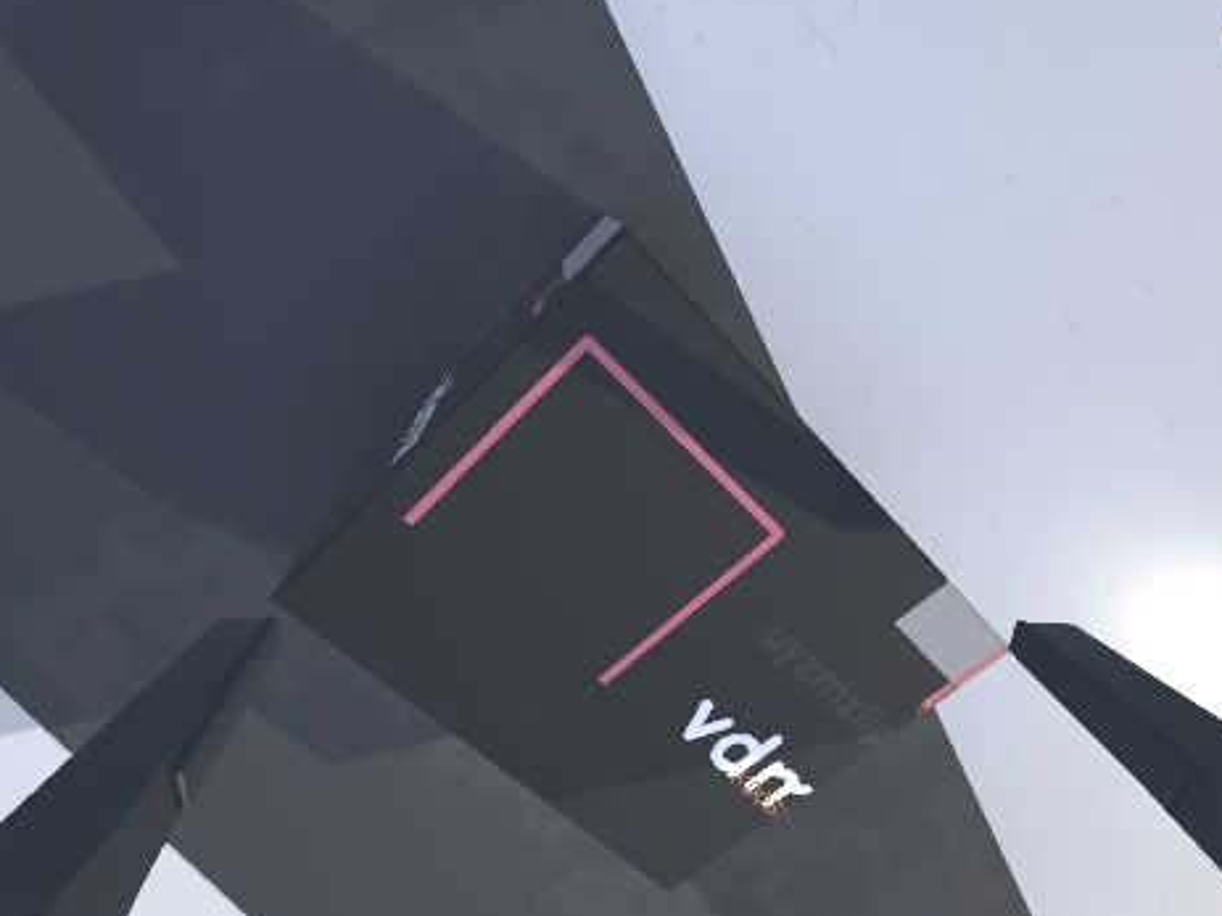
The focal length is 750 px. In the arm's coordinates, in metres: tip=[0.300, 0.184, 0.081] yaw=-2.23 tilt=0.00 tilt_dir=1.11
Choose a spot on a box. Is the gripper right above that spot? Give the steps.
Box: at (632, 571)
Spot straight below the gripper: (640, 590)
Offset right in the image: about -0.002 m
Offset up in the image: about 0.004 m
Image right, in the arm's axes = (cos(yaw), sin(yaw)) = (cos(-2.23), sin(-2.23)) = (-0.612, -0.790)
Image up, in the arm's axes = (-sin(yaw), cos(yaw)) = (0.790, -0.612)
Move = offset right * image right + offset up * image up = -0.002 * (-0.612, -0.790) + 0.004 * (0.790, -0.612) = (0.004, -0.001) m
Target = tip + move = (0.300, 0.184) + (0.004, -0.001) = (0.304, 0.183) m
Length of the move = sqrt(0.004^2 + (-0.001)^2) = 0.004 m
Lined up (within 0.02 m)? 0.004 < 0.02, so yes
